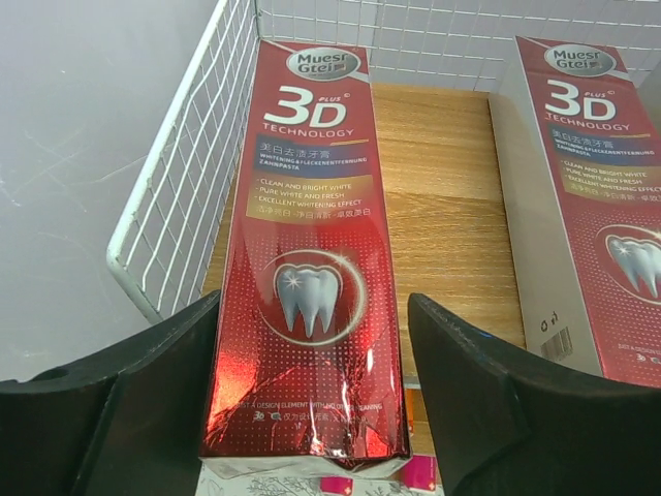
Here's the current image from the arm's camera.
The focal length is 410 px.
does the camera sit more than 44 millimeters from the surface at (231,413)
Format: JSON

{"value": true}

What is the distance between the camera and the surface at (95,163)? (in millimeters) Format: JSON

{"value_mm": 306}

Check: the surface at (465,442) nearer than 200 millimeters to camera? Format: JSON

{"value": true}

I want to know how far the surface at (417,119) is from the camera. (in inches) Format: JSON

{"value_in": 9.4}

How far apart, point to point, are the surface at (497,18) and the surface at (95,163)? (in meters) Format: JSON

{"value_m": 0.290}

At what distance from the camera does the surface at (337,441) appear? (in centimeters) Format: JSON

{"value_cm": 10.2}

